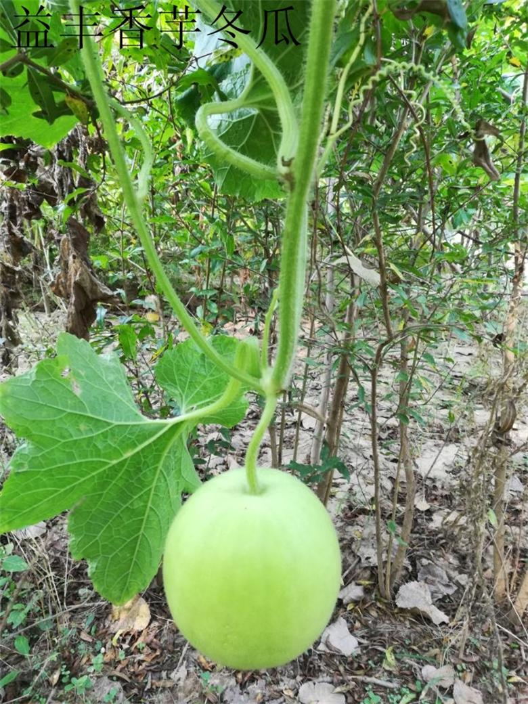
Roughly how far is the point at x=212, y=391 from the round winter melon at x=252, y=568 in the actual scene?
About 356 mm.
Compute the depth of the round winter melon in camera coordinates.
The depth is 620 mm.
The melon stem at x=258, y=442 and the point at x=212, y=391: which of them is farther from the lens?
My answer is the point at x=212, y=391.
Can you tell me whether the point at x=179, y=357 or the point at x=315, y=520 is closer to the camera?
Pretty sure it's the point at x=315, y=520.
How far away from the viewer does the point at x=61, y=22 sit?
Around 968 mm.
Next, the distance between the point at x=179, y=357 and the melon stem at x=258, y=442.
approx 328 mm
